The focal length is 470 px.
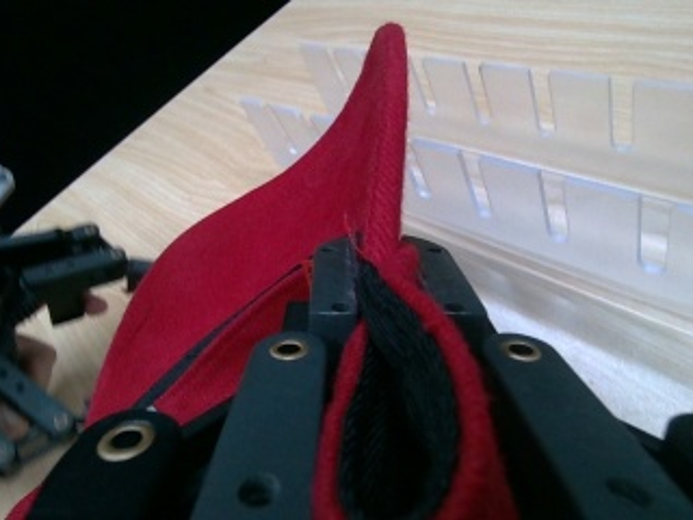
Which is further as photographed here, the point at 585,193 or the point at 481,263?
the point at 481,263

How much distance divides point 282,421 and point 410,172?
0.700 ft

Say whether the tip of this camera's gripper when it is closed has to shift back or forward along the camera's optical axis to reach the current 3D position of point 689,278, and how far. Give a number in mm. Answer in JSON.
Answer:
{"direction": "forward", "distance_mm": 70}

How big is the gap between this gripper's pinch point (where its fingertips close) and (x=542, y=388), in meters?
0.051

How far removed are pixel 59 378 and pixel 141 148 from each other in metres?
0.259

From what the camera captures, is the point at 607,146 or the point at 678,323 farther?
the point at 607,146

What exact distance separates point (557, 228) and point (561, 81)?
0.077 meters

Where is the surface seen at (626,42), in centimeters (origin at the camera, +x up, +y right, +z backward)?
(15.2, 19.6, -32.9)

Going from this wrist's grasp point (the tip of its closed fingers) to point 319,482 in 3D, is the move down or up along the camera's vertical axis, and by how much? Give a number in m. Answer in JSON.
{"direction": "down", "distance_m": 0.018}

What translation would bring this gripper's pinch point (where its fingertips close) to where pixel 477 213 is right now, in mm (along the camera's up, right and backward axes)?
(31, 61, -135)

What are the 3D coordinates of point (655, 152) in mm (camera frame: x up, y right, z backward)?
(51, 147, -225)

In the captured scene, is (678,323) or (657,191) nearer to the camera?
(678,323)

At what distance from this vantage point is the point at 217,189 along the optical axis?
392 millimetres

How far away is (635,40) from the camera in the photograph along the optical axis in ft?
1.076

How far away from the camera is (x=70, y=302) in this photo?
0.230 m

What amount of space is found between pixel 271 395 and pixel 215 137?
1.385 ft

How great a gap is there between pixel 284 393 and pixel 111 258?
208 mm

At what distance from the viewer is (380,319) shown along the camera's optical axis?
8.3 centimetres

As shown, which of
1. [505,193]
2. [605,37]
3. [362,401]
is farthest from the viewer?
[605,37]

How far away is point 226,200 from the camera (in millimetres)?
378

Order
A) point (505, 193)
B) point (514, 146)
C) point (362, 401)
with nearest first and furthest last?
1. point (362, 401)
2. point (505, 193)
3. point (514, 146)

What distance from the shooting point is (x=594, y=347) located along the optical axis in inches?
8.30

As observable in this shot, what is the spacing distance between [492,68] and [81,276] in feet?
0.783

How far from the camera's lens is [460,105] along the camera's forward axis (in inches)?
11.36

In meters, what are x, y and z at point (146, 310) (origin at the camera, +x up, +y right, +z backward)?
(-0.023, -0.090, -0.211)

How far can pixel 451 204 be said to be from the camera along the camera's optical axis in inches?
10.07

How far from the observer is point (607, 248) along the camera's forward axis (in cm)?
20.0
